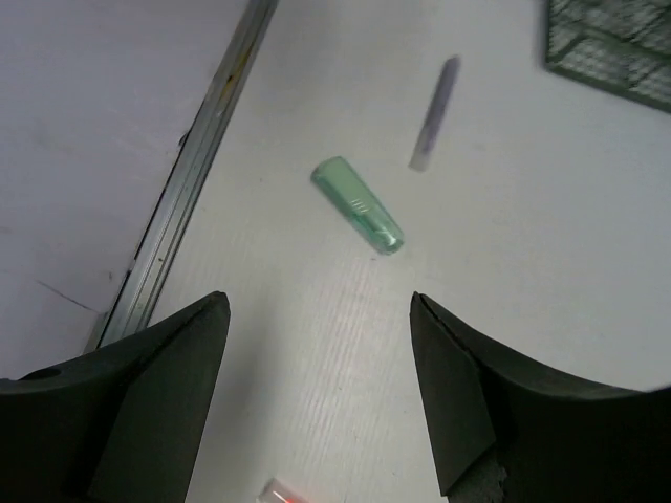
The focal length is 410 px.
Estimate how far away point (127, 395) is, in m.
0.079
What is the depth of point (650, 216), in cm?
39.9
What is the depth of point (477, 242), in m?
0.347
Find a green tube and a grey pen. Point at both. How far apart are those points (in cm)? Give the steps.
Green tube: at (333, 175), depth: about 32.1 cm
Grey pen: at (430, 131), depth: about 36.5 cm
Offset across the image: about 9.8 cm
Depth offset = 36.5 - 32.1 = 4.4 cm
Straight-line distance = sqrt(offset across the image^2 + depth offset^2) = sqrt(9.8^2 + 4.4^2) = 10.7 cm
